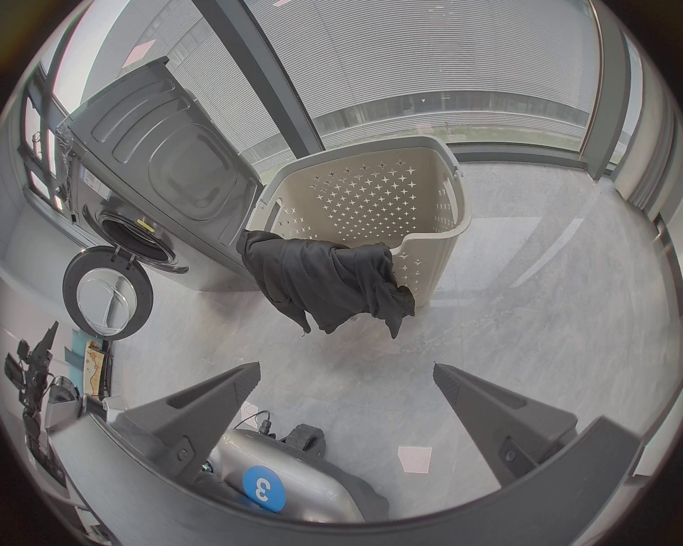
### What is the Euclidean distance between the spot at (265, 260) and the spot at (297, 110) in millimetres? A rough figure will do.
687

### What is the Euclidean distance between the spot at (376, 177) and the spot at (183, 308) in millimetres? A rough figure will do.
1243

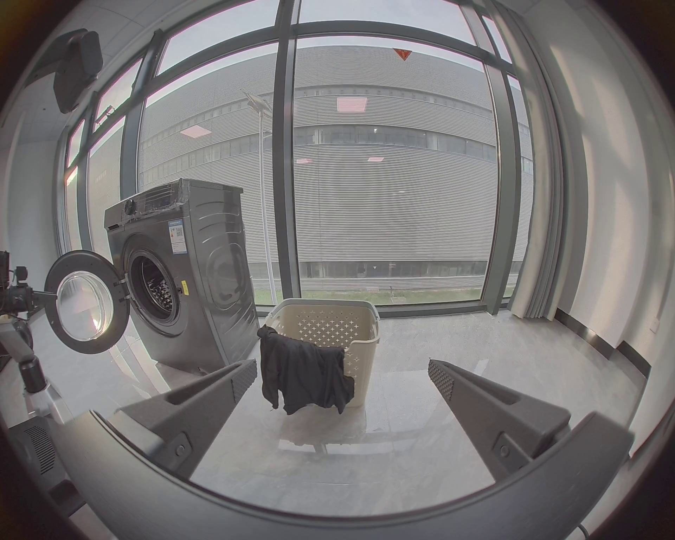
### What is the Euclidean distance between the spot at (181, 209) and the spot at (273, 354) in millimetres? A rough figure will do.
524

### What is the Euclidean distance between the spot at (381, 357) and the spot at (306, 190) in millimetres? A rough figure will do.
1015

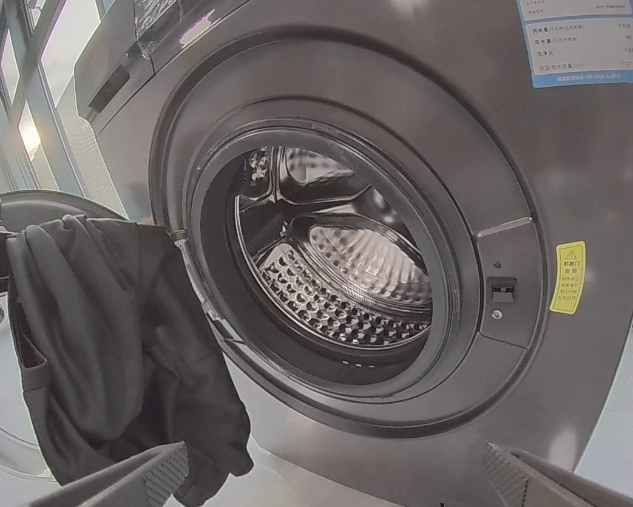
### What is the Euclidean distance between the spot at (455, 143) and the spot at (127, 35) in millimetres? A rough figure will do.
341

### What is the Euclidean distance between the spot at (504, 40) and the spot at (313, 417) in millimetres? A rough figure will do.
475

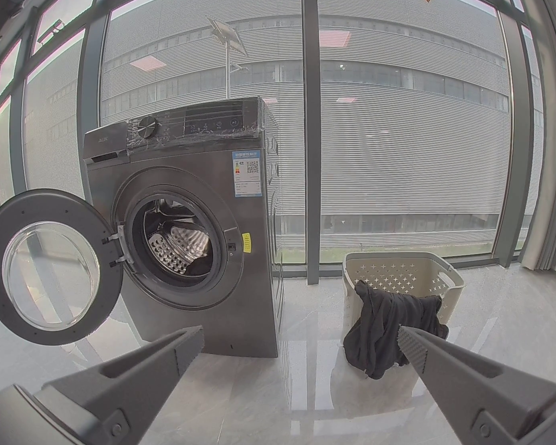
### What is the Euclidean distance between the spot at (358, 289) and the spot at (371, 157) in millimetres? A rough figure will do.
807

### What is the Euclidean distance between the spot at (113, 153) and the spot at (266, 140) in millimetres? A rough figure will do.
448

